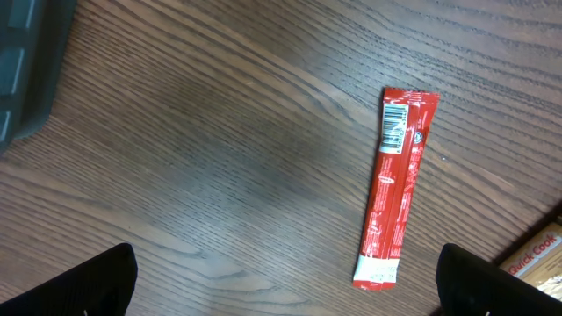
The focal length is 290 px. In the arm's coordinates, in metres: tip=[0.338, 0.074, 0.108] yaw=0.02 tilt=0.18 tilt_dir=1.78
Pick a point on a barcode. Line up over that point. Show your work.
Barcode: at (395, 113)
Where the gripper would land: (286, 161)
Offset right in the picture ≈ 0.072 m
Offset up in the picture ≈ 0.037 m
Picture right, in the arm's axes = (cos(yaw), sin(yaw)) = (cos(0.02), sin(0.02)) = (1.000, 0.020)
Picture up, in the arm's axes = (-sin(yaw), cos(yaw)) = (-0.020, 1.000)
Move = offset right · picture right + offset up · picture up = 0.072 · (1.000, 0.020) + 0.037 · (-0.020, 1.000) = (0.071, 0.038) m
Target = tip + move = (0.338, 0.074) + (0.071, 0.038) = (0.409, 0.112) m
Distance to move = √(0.071² + 0.038²) = 0.081 m
Lined up already (within 0.02 m)? 0.081 ≥ 0.02, so no
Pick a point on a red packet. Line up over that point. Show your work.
Red packet: at (410, 105)
Where the gripper would land: (286, 161)
Offset right in the picture ≈ 0.081 m
Offset up in the picture ≈ 0.041 m
Picture right, in the arm's axes = (cos(yaw), sin(yaw)) = (cos(0.02), sin(0.02)) = (1.000, 0.020)
Picture up, in the arm's axes = (-sin(yaw), cos(yaw)) = (-0.020, 1.000)
Move = offset right · picture right + offset up · picture up = 0.081 · (1.000, 0.020) + 0.041 · (-0.020, 1.000) = (0.080, 0.043) m
Target = tip + move = (0.338, 0.074) + (0.080, 0.043) = (0.418, 0.117) m
Distance to move = √(0.080² + 0.043²) = 0.091 m
Lined up already (within 0.02 m)? 0.091 ≥ 0.02, so no
